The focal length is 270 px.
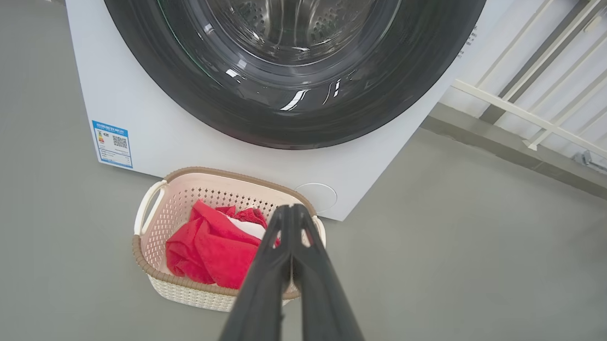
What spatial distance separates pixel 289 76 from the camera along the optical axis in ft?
1.359

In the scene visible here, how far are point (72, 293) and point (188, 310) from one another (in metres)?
0.175

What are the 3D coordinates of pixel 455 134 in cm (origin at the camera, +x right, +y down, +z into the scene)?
(71.3, -16.8, 127.3)

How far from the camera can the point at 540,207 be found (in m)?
1.053

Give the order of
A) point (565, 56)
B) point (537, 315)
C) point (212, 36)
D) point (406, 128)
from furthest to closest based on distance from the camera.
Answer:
1. point (565, 56)
2. point (537, 315)
3. point (406, 128)
4. point (212, 36)

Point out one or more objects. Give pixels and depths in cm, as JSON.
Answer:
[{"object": "white railing", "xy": [542, 87], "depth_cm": 119.0}]

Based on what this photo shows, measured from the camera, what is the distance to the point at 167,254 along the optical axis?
0.428m

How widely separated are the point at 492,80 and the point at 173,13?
1.408m

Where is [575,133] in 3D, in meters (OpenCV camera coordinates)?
(1.318, -0.179, 1.291)

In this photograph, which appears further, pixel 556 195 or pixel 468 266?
pixel 556 195

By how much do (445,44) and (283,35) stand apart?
0.706 ft

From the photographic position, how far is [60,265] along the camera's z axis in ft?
1.300

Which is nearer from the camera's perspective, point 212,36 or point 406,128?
point 212,36

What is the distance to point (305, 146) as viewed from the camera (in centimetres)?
43.6

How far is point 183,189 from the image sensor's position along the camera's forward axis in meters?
0.464

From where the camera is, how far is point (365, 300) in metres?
0.527

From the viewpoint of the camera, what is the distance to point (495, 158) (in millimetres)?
1267

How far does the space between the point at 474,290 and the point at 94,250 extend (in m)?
0.798
